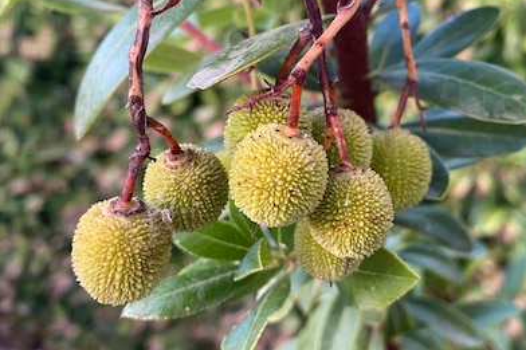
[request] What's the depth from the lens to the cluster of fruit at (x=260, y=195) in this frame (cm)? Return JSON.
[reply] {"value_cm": 17.4}
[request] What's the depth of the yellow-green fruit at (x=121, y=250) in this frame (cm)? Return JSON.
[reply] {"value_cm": 17.6}
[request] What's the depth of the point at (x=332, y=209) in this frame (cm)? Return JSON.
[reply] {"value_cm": 18.3}
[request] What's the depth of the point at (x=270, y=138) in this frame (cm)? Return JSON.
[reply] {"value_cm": 17.5}
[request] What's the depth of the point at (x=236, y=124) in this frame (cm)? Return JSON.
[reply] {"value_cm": 18.8}
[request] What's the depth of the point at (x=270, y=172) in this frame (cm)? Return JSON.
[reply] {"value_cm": 17.0}
